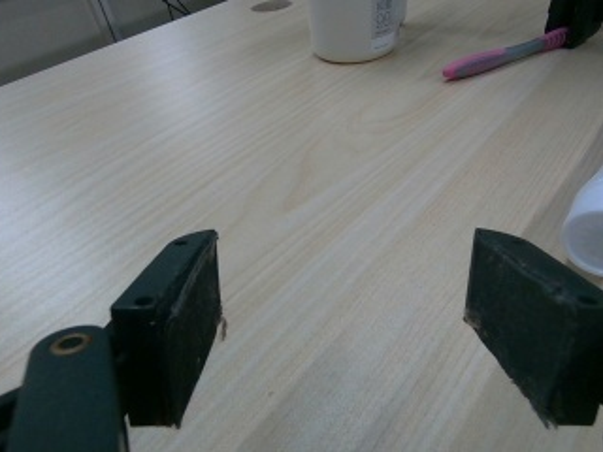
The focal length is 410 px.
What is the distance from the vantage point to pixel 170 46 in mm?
403

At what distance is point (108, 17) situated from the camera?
4.717 feet

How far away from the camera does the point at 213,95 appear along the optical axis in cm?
30.0

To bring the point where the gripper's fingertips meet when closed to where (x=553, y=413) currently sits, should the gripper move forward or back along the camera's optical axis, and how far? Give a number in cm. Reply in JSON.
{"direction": "back", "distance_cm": 4.4}

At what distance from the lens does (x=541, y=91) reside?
9.74 inches

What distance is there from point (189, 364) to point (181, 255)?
0.022 meters

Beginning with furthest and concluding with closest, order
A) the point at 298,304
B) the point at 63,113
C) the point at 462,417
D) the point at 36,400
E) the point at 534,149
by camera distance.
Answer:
the point at 63,113, the point at 534,149, the point at 298,304, the point at 462,417, the point at 36,400

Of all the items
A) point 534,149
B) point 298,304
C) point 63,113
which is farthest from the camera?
point 63,113

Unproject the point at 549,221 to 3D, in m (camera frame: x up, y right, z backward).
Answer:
(0.002, 0.103, -0.166)

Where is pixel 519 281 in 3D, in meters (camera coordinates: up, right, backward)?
(-0.011, 0.042, -0.078)

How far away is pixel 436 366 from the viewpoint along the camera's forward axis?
0.416 ft

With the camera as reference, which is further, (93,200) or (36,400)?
(93,200)

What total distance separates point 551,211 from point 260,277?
0.125m

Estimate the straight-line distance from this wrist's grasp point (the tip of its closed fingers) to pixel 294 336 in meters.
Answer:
0.044

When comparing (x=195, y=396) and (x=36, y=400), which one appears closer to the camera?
(x=36, y=400)

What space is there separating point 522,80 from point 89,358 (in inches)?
11.41

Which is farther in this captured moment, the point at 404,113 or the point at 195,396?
the point at 404,113

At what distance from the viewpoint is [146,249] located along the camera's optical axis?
0.604 feet

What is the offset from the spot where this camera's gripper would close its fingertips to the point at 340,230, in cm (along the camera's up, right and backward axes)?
(0.5, 0.4, -6.4)

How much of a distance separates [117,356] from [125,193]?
17.0cm

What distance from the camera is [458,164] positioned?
0.202 m

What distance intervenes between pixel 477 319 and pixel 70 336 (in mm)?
83

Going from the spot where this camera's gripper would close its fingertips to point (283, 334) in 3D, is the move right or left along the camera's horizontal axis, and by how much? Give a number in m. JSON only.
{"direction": "left", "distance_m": 0.018}

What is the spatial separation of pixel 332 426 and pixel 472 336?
0.054 metres

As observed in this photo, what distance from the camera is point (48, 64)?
1.353 meters

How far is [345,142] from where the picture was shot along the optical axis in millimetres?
230

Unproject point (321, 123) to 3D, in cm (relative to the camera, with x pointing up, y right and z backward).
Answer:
(6.3, 1.2, -25.0)
